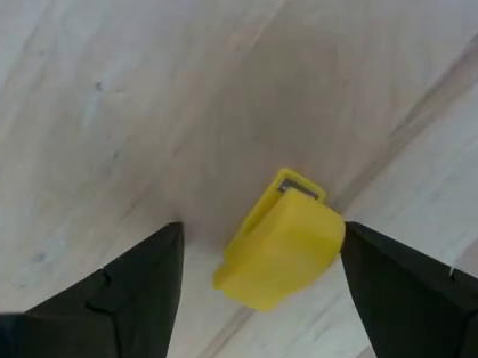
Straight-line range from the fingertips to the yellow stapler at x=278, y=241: 13 millimetres.
